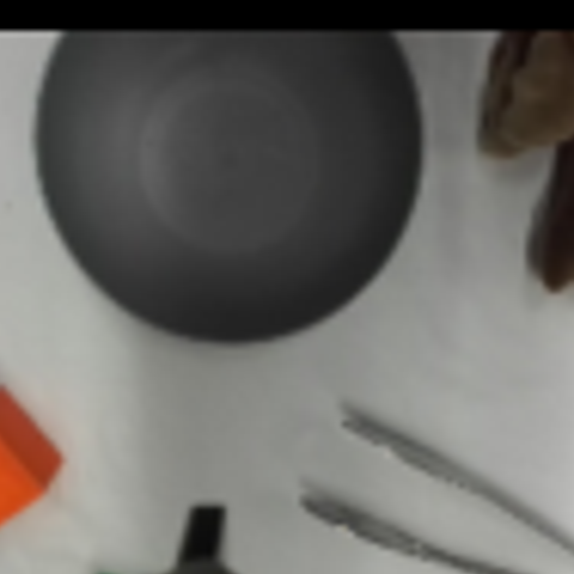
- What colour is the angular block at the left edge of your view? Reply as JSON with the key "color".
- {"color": "orange"}
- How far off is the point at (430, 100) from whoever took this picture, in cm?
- ~41.9 cm
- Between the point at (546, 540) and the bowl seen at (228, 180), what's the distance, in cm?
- ~29.1 cm
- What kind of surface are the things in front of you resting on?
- They are on a plain, pale white or light grey surface.
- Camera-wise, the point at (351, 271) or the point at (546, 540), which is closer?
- the point at (351, 271)
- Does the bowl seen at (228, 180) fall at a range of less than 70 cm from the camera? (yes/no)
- yes
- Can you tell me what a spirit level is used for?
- A spirit level is used to check whether a surface is perfectly horizontal or vertical.
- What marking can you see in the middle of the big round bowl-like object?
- A faint circle
